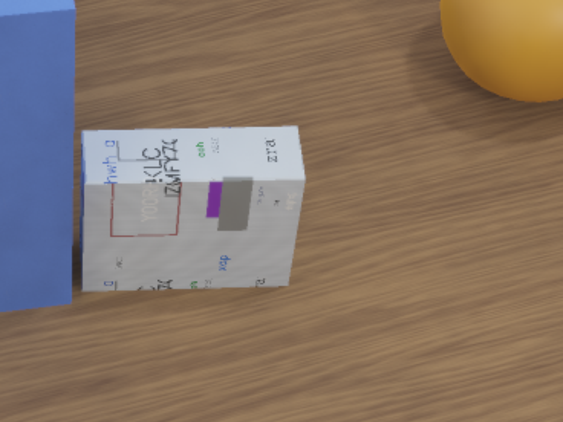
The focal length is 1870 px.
The distance between the camera and the box @ column 188, row 207 comes out to 73.4 cm.
As far as I can tell, the point at column 201, row 182 is 72.3 cm from the camera.
distance from the point at column 126, row 269 to the point at column 410, row 379 is roughly 12.3 cm
The point at column 77, row 331 is at a depth of 75.7 cm.
